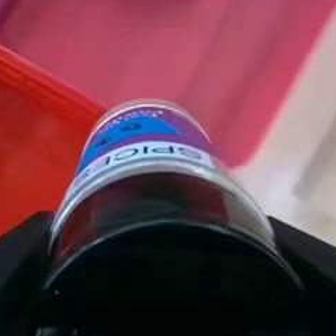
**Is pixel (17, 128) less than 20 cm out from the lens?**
No

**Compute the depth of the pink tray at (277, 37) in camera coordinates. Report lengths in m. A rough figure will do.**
Close to 0.31 m.

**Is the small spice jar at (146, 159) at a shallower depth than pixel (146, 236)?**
No

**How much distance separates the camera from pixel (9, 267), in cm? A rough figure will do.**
The camera is 7 cm from pixel (9, 267).

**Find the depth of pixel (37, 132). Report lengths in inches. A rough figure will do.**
The camera is 12 in from pixel (37, 132).

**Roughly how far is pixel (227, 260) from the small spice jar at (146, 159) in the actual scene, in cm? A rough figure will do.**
Just about 3 cm.

